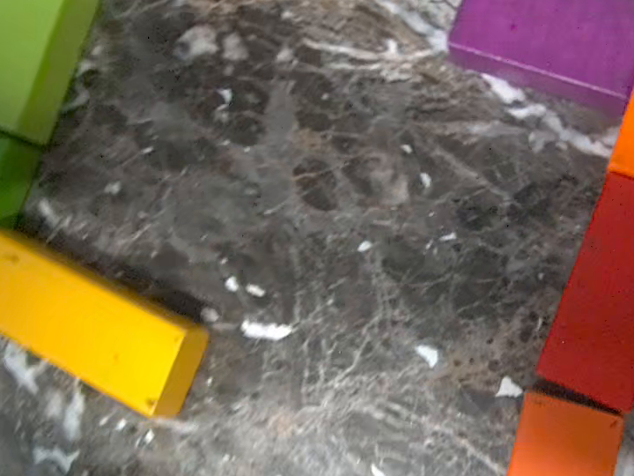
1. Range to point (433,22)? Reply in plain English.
From the lens, point (433,22) is about 0.207 m away.
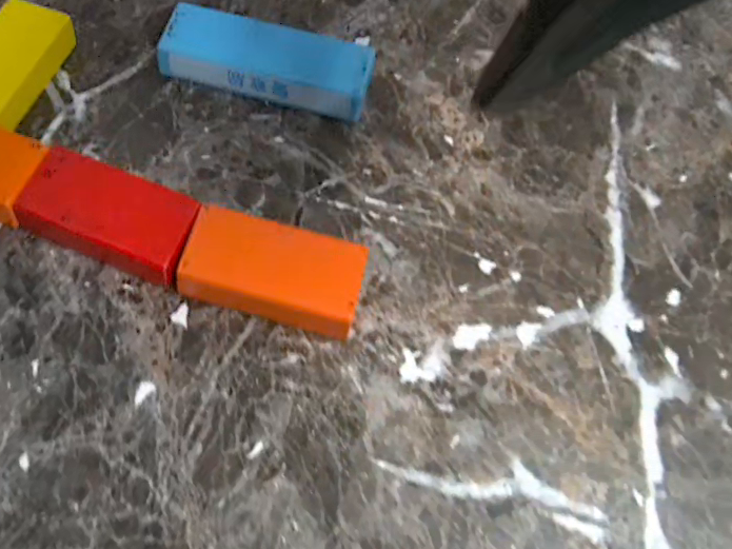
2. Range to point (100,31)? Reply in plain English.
From the lens, point (100,31) is about 0.297 m away.
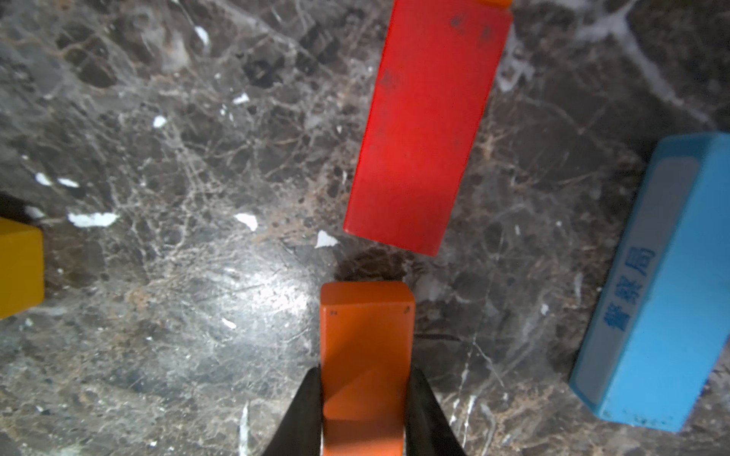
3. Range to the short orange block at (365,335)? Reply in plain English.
From the lens, the short orange block at (365,335) is about 0.080 m away.
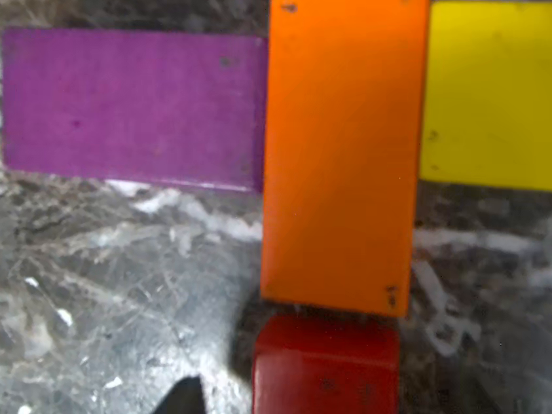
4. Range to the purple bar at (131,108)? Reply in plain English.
From the lens, the purple bar at (131,108) is about 0.091 m away.
